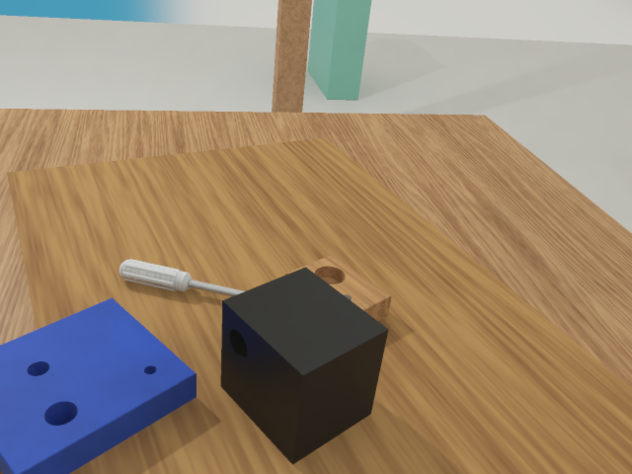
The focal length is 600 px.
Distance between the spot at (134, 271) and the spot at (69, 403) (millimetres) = 137 mm
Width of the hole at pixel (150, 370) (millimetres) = 7 mm
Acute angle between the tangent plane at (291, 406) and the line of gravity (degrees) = 0 deg
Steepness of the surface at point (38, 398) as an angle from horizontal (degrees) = 0 deg
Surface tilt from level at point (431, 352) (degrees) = 0 deg
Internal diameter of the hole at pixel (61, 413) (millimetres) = 17 mm
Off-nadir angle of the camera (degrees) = 59 deg
